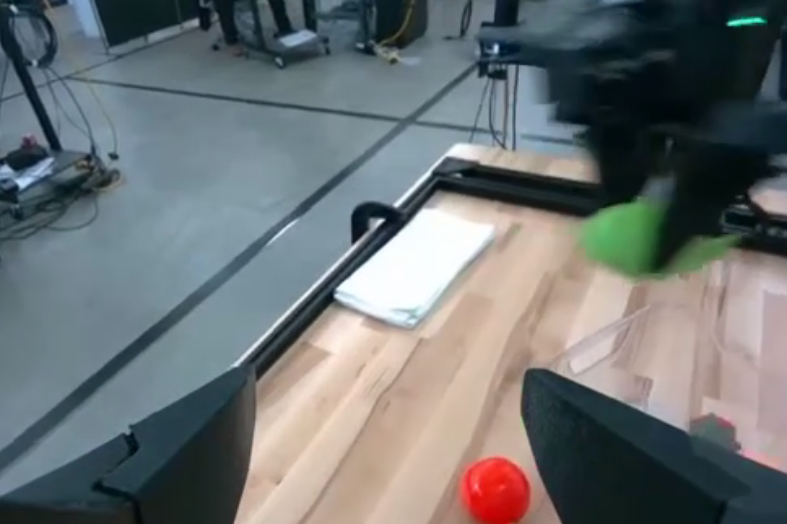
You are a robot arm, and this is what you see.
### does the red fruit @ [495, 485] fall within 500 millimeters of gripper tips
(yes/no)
yes

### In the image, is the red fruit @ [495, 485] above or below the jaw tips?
below

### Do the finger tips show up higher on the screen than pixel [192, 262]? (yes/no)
no

